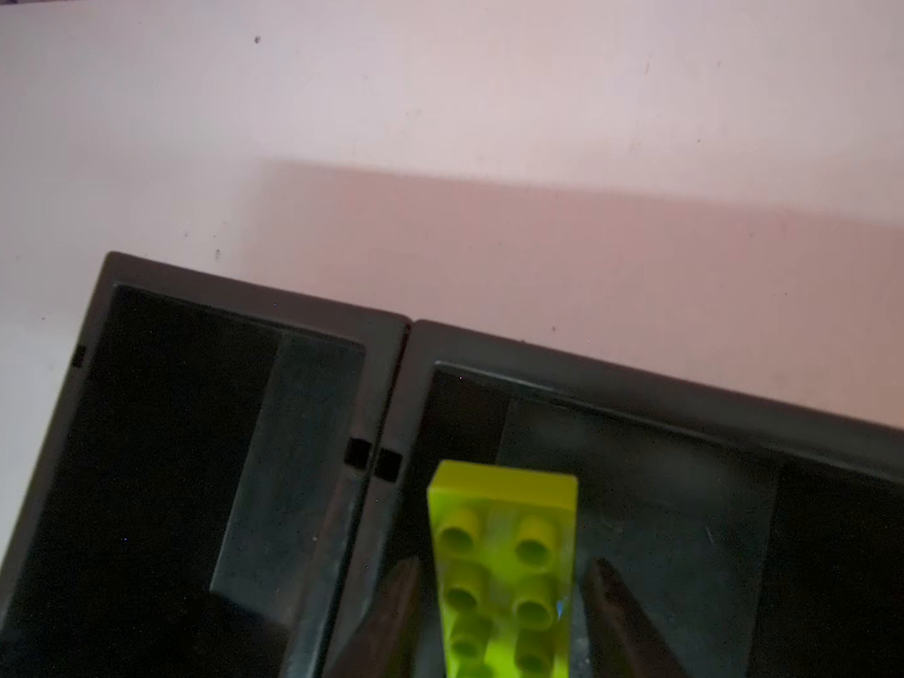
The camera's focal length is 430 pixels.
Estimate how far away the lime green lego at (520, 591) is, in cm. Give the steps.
Real size ≈ 2.8 cm
Endpoints: (439, 588), (571, 594)
Apparent size = √((571 - 439)² + (594 - 588)²) = 132 px
Depth = focal length · real size / apparent size = 430 · 2.8 / 132 = 9.1 cm
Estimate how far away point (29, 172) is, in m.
0.31
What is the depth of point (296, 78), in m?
0.25
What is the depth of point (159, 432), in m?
0.17
